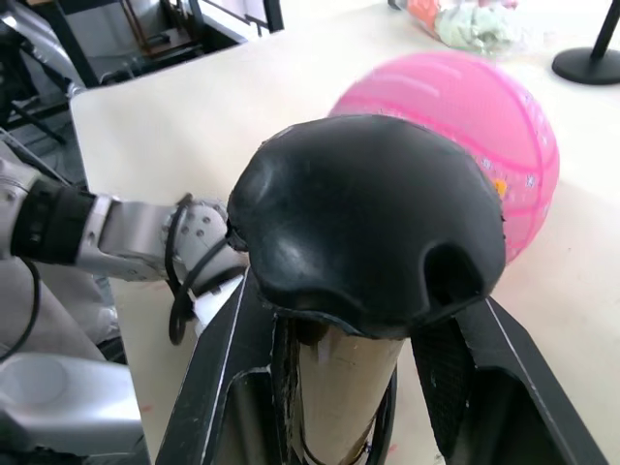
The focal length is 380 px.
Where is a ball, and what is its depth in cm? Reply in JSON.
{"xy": [455, 94], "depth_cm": 23.0}
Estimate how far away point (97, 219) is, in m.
0.27
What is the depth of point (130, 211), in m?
0.29
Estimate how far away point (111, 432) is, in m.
0.41
